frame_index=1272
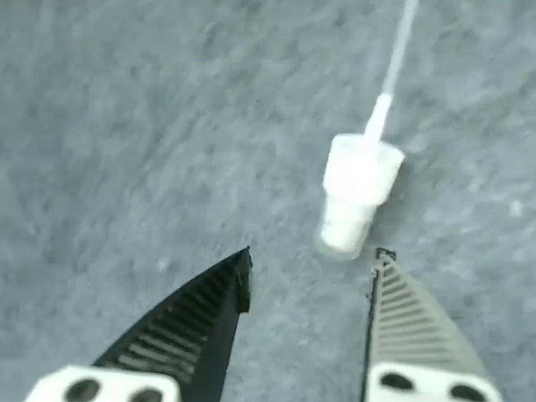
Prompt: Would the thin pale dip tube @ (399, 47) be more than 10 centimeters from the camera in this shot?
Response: Yes.

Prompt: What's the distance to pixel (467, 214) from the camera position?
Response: 14.0 centimeters.

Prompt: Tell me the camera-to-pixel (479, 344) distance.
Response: 15.7 centimeters.

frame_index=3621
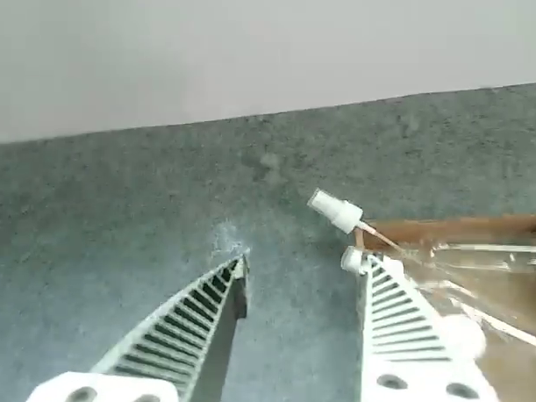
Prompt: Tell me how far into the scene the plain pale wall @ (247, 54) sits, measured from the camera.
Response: 36.8 centimeters.

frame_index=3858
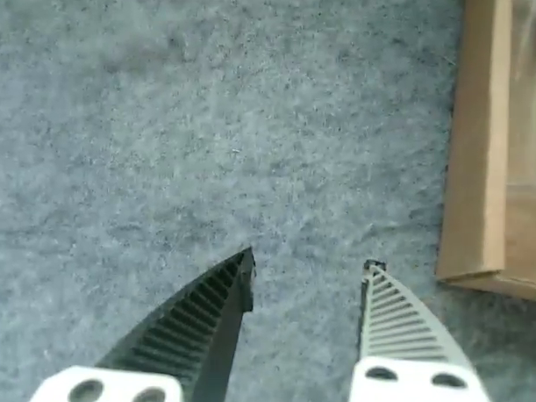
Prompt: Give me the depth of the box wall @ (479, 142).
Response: 13.4 centimeters.

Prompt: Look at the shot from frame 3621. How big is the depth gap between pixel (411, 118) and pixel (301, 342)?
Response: 7.6 centimeters.

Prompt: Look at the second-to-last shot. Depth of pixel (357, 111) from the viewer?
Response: 41.1 centimeters.

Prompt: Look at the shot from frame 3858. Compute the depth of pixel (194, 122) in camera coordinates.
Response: 17.4 centimeters.

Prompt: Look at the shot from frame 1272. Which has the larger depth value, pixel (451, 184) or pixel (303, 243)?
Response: Pixel (303, 243).

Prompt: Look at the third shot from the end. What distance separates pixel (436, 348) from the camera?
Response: 8.3 centimeters.

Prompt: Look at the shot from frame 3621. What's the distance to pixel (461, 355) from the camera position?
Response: 8.2 centimeters.

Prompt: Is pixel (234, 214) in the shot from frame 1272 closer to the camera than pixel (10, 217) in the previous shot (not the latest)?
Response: Yes.

